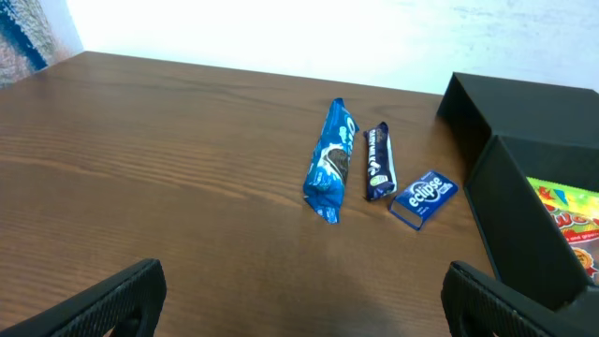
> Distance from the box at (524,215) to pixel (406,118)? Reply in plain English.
Around 27.5 cm, point to point.
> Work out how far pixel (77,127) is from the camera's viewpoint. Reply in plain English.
Roughly 41.5 cm from the viewpoint.
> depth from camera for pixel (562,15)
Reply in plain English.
51.7 cm or so.
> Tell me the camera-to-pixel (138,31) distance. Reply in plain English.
Estimated at 62.0 cm.
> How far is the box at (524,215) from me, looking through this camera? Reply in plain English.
It's about 25.3 cm away.
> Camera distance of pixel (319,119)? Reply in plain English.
47.7 cm from the camera.
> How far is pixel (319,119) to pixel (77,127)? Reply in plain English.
The distance is about 34.4 cm.
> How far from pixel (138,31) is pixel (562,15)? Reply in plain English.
Best guess: 79.0 cm.
